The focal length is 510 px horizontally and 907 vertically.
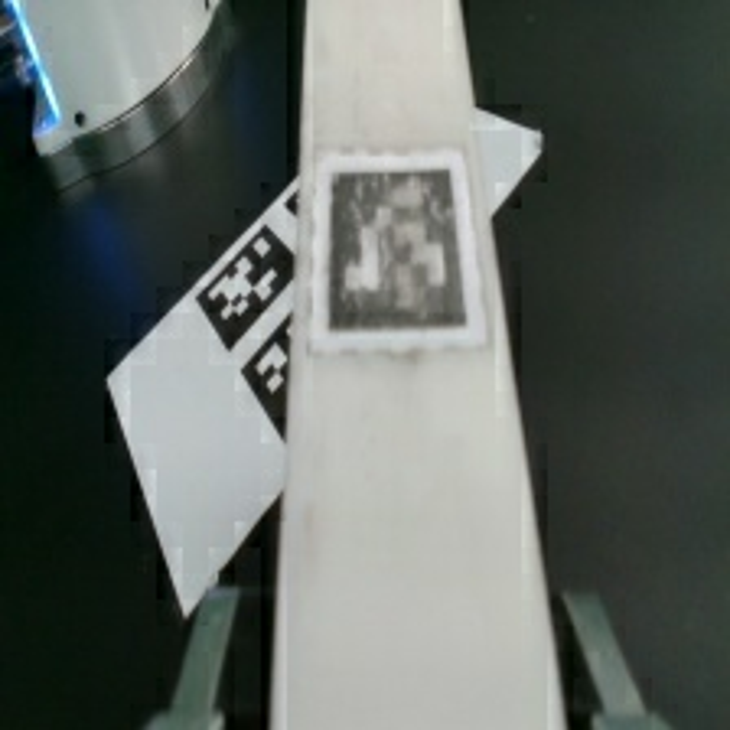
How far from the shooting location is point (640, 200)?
22.1 cm

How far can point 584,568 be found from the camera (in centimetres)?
15.4

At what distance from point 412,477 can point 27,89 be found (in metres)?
0.519

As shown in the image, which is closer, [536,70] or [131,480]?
[131,480]

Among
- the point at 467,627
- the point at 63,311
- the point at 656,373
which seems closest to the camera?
the point at 467,627

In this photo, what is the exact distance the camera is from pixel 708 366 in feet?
0.567

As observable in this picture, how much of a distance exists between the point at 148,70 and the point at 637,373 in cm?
39.2

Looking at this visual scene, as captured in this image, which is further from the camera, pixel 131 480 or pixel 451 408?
pixel 131 480

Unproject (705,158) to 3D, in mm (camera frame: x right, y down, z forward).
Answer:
(144, -48, 221)

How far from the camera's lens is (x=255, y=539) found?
198 mm

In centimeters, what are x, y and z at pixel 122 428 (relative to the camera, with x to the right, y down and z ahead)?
(-12.4, 2.0, 25.9)

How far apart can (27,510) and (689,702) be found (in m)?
0.275

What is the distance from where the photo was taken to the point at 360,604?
6.7 centimetres

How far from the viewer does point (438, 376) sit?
7.8cm

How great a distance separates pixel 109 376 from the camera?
0.285m

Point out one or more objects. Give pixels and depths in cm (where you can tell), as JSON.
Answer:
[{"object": "square tag", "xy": [399, 246]}, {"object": "long white slab panel", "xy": [399, 490], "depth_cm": 7.2}, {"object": "marker board", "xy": [203, 418], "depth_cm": 24.2}]

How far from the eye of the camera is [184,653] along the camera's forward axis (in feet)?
0.603

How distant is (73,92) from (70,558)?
0.281 m
